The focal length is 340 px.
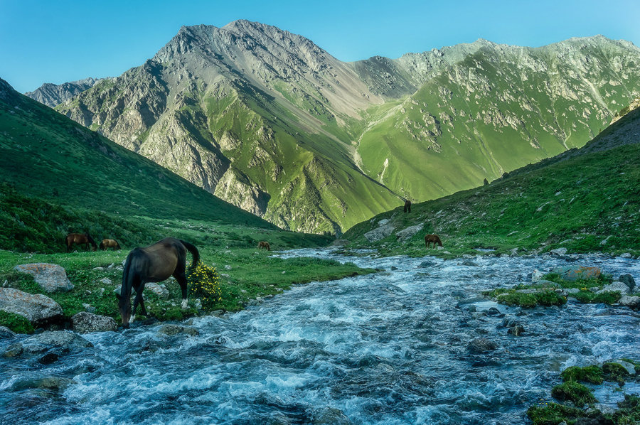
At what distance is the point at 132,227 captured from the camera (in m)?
57.5

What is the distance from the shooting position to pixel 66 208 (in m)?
45.7

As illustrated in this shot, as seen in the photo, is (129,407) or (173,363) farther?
(173,363)

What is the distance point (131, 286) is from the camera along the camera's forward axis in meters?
16.9

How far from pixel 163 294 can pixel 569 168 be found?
66.3 metres

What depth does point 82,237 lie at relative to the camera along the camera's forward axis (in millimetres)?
36969

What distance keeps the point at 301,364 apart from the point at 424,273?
23.2m

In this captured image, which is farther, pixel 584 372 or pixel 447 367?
pixel 447 367

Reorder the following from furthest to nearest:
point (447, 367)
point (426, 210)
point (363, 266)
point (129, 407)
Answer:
point (426, 210)
point (363, 266)
point (447, 367)
point (129, 407)

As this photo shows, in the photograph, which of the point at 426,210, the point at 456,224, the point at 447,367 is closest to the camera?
the point at 447,367

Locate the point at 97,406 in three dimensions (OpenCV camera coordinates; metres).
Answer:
(-6.89, 6.03, 10.50)

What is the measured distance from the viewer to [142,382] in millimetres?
12148

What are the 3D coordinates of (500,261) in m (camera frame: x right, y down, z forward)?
(19.94, 5.37, 37.31)

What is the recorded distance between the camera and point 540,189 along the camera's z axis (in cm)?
5678

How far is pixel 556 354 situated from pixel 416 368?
5.42 metres

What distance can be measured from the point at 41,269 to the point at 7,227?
55.6ft

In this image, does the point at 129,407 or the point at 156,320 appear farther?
the point at 156,320

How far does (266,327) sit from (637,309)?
62.6 ft

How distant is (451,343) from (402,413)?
6415mm

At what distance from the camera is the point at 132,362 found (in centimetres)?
1370

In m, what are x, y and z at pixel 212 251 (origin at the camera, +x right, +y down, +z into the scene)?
(-17.42, 6.43, 55.12)

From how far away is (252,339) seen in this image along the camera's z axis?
16.8 m

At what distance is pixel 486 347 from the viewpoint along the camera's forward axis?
46.9 ft
